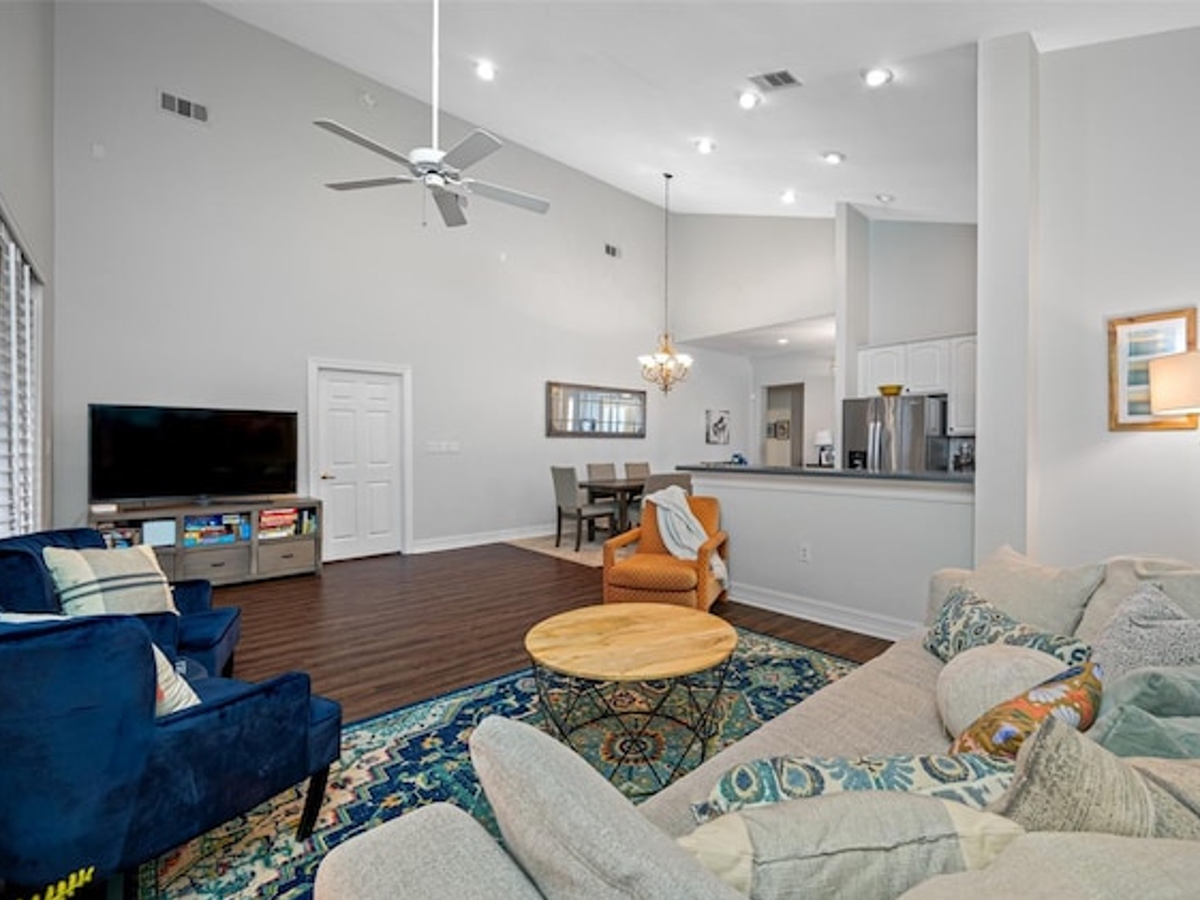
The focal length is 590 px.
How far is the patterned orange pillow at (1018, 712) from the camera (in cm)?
123.9
